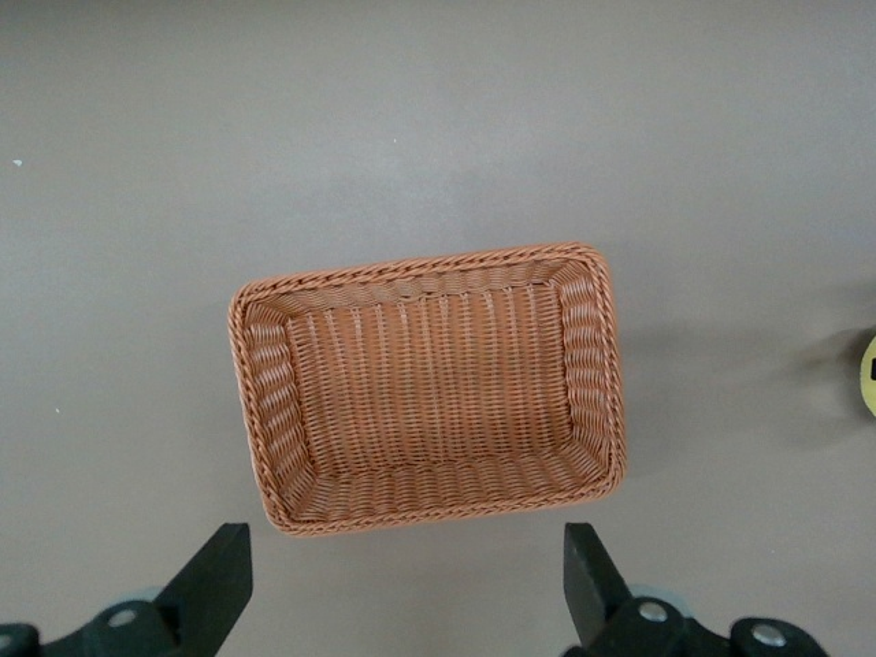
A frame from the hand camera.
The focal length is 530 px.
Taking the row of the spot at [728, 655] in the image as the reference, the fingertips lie above it.
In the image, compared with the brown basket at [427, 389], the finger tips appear lower.
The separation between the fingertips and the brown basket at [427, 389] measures 37.4cm.
